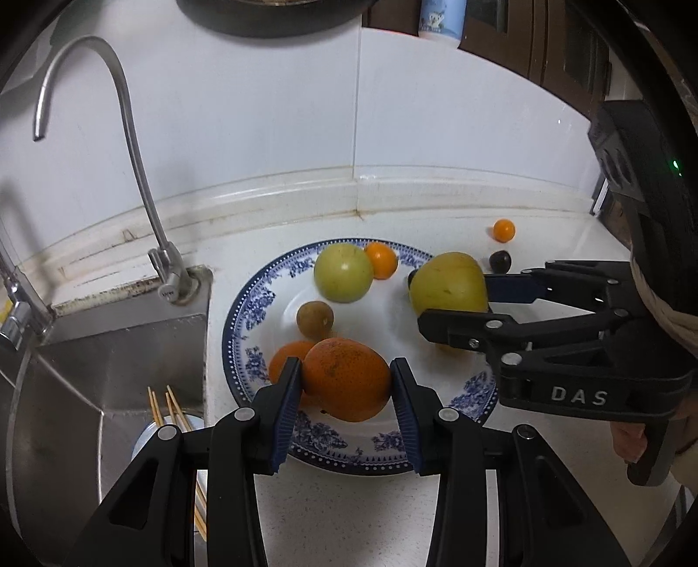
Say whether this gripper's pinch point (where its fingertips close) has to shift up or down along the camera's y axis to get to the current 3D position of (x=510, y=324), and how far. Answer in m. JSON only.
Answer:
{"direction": "up", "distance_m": 0.023}

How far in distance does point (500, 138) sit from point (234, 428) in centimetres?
47.4

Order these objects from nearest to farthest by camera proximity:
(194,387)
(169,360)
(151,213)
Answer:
(151,213)
(169,360)
(194,387)

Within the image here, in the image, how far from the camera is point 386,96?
24.9cm

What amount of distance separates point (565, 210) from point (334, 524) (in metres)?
0.715

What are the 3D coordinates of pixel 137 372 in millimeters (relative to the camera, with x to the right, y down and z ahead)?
(-269, 98, 258)

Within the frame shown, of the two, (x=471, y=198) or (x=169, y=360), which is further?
(x=471, y=198)

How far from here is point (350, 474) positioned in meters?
0.121

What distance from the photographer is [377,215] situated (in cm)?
34.3

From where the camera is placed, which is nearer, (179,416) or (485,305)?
(485,305)

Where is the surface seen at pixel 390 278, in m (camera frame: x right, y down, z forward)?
(0.041, -0.016, 0.246)

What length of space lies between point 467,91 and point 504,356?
1.189 feet

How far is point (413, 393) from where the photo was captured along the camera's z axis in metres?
0.088

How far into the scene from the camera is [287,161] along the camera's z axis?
0.924ft

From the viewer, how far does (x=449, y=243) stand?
0.306m

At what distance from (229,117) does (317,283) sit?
21.0 centimetres

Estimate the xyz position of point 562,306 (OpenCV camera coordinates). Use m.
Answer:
(0.252, 0.012, 0.236)

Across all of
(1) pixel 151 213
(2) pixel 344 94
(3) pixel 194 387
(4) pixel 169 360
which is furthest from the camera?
(3) pixel 194 387

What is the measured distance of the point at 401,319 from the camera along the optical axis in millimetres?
215

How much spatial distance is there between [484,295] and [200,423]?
0.337 m

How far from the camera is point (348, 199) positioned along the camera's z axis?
32.6 centimetres

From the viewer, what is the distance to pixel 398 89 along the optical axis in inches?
9.63

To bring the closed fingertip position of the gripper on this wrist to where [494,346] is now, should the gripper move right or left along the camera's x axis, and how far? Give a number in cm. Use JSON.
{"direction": "right", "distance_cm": 6.1}

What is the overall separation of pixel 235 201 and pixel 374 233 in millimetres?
170

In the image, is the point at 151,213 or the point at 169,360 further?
the point at 169,360

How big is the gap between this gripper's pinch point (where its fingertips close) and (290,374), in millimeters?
38

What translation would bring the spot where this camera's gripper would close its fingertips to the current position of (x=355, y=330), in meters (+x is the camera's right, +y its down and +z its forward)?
(0.008, -0.008, 0.075)
